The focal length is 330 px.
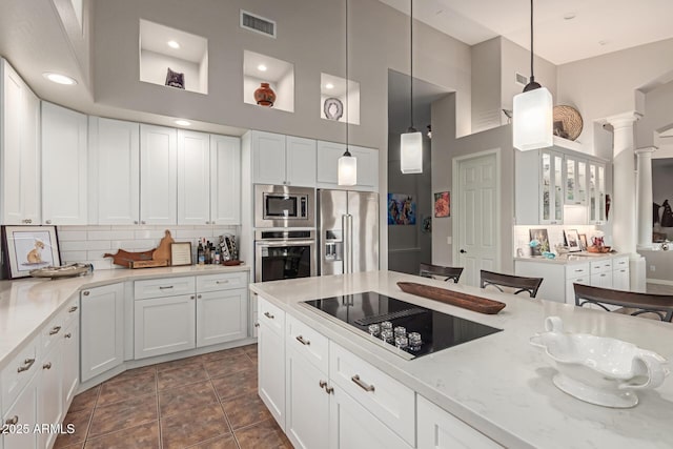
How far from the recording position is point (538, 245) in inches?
182

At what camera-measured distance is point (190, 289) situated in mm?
3266

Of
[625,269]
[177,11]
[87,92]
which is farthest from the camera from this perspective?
[625,269]

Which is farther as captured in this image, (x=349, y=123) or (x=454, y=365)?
(x=349, y=123)

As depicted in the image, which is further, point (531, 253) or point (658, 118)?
point (658, 118)

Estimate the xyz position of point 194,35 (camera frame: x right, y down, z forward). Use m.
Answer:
(-1.46, -1.93, 3.34)

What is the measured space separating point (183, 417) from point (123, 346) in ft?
3.67

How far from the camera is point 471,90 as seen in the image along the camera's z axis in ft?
17.9

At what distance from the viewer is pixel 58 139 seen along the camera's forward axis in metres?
2.87

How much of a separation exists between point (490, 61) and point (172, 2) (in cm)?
455

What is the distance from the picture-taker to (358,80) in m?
4.43

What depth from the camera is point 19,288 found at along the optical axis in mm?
2293

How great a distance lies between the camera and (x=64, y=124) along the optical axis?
2.91 meters

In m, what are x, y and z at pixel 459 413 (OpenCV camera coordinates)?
(0.31, 0.48, 0.83)

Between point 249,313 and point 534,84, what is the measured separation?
3264mm

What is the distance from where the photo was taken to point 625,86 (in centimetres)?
519

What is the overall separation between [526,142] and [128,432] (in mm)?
2903

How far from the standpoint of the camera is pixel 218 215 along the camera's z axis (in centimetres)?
374

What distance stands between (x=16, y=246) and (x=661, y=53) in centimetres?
821

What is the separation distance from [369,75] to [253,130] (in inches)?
76.2

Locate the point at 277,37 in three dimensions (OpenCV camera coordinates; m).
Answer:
(-0.69, -2.19, 3.82)

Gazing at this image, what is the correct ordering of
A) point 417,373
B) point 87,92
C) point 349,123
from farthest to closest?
point 349,123
point 87,92
point 417,373

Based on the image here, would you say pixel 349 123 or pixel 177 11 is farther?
pixel 349 123
